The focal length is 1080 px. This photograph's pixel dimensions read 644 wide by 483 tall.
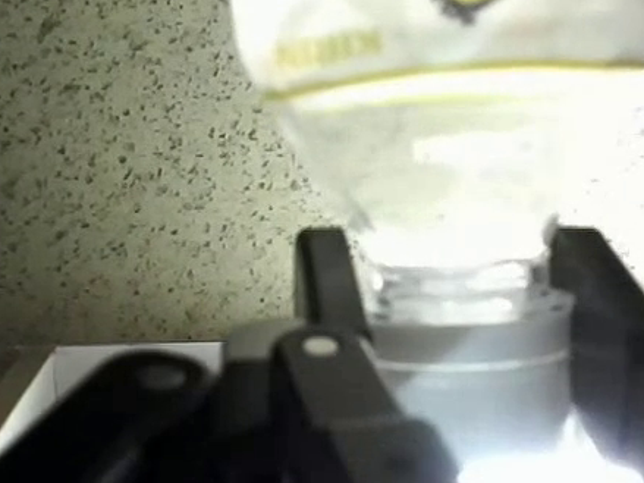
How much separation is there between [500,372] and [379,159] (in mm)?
34

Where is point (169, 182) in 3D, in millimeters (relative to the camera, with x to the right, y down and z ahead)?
(-78, -30, 540)

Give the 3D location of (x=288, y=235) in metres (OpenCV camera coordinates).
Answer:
(-0.018, -0.003, 0.548)

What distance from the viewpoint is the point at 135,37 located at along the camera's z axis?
1.736 feet

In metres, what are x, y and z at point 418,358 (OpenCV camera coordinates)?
(0.013, 0.016, 0.151)

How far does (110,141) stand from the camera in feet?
1.751

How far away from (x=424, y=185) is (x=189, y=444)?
0.053m

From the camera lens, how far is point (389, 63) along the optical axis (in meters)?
0.140

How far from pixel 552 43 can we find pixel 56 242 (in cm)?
43.2

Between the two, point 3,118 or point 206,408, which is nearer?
point 206,408

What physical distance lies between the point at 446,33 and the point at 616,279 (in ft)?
0.137

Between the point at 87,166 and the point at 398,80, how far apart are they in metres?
0.414

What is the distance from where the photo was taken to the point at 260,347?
13.7 centimetres

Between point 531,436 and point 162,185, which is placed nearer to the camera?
point 531,436

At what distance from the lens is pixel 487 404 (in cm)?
15.1

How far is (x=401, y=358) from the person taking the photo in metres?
0.152

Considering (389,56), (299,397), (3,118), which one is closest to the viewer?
(299,397)

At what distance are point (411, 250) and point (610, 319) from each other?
2.9cm

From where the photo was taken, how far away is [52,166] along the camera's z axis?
0.532 metres

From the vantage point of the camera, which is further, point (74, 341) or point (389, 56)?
point (74, 341)

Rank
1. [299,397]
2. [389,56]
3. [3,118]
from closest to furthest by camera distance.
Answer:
[299,397]
[389,56]
[3,118]

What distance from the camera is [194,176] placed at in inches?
21.28

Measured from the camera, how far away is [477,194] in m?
0.150
